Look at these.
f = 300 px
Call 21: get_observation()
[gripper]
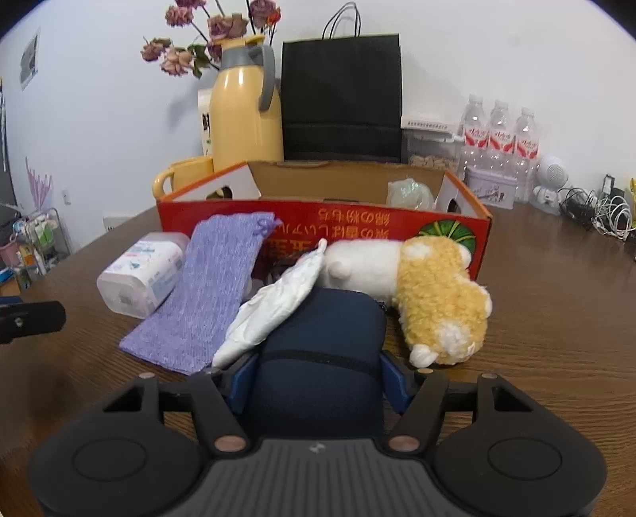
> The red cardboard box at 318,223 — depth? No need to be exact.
Estimated at 249 millimeters.
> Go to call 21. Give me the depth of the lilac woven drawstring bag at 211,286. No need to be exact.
The depth is 210 millimeters.
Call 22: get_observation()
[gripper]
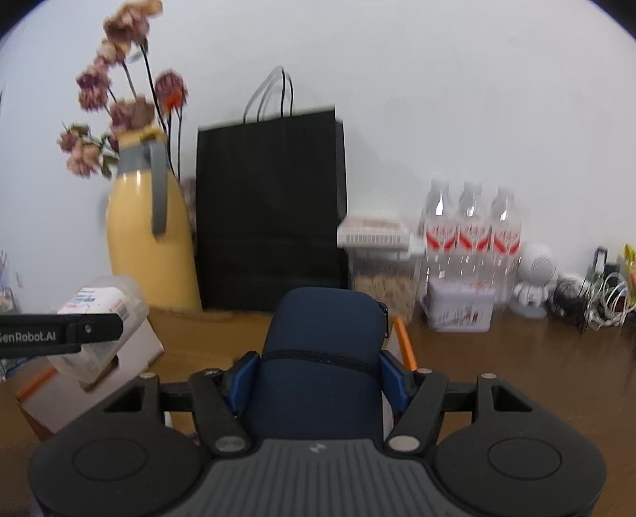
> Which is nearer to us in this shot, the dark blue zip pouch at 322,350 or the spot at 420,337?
Should be the dark blue zip pouch at 322,350.
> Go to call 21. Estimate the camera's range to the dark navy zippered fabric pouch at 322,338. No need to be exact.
It's about 134 millimeters away.
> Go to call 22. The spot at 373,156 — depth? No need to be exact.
493 millimeters from the camera.
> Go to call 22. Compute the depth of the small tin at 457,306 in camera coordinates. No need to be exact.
410 millimeters, roughly.
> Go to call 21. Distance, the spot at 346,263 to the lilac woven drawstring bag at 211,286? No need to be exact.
Looks like 101 millimeters.
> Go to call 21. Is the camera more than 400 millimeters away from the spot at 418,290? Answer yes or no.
No
